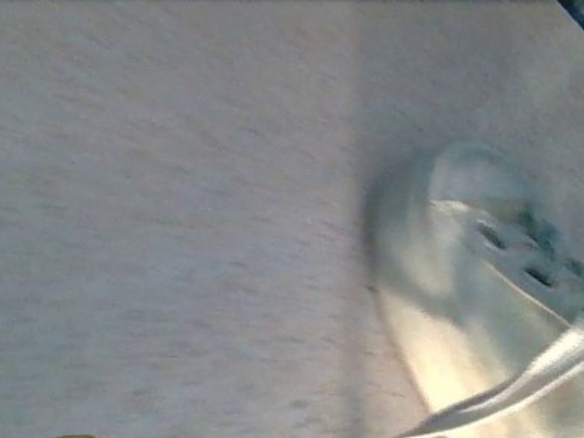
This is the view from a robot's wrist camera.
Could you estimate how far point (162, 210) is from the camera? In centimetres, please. 27.3cm
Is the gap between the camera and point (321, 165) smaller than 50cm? yes
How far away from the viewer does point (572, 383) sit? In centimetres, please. 21.8cm
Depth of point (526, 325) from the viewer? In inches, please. 9.5in
